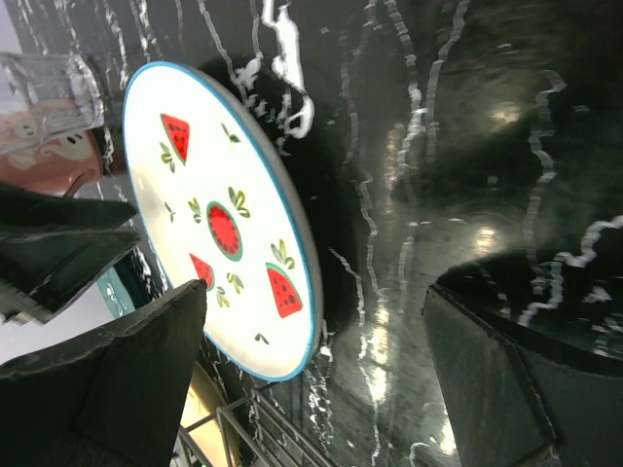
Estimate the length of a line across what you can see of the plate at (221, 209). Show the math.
Physical size ≈ 18.6 cm
Edge pixels: (157, 62), (292, 377)
Apparent size = √((292 - 157)² + (377 - 62)²) = 343 px
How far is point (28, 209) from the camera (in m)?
0.294
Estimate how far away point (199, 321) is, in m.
0.141
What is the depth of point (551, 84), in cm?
9.7
